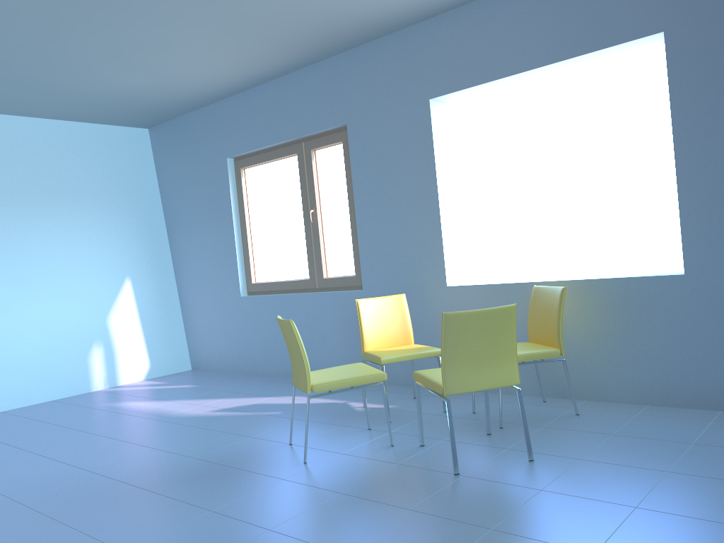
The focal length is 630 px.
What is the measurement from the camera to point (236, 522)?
2409 millimetres

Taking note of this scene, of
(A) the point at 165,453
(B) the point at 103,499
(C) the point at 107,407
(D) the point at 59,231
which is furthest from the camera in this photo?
(D) the point at 59,231

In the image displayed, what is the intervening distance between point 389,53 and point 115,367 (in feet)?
12.2

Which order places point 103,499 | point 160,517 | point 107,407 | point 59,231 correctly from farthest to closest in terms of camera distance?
point 59,231 > point 107,407 > point 103,499 > point 160,517

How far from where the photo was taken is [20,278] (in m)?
5.30

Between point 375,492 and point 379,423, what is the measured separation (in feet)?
3.41

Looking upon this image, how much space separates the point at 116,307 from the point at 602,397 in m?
4.34

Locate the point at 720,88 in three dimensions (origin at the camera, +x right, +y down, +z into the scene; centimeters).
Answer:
(177, -90, 310)

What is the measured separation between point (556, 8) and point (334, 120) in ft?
5.98

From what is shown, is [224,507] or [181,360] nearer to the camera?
[224,507]

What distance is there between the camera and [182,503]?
8.74 feet

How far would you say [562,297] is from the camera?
3385 millimetres

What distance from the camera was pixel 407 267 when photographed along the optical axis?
445cm

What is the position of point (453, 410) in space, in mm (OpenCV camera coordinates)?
(548, 831, 3751)

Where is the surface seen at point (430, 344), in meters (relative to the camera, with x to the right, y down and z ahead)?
(0.48, 0.51, 4.37)

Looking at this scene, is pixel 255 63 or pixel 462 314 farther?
pixel 255 63

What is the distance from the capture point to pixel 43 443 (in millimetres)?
3911

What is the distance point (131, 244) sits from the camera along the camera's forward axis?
240 inches

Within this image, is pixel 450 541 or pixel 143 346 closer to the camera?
pixel 450 541

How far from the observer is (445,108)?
4.36 m

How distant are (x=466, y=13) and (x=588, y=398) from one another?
2.49 meters

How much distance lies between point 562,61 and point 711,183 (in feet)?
3.55

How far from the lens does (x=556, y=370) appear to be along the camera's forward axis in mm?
3784
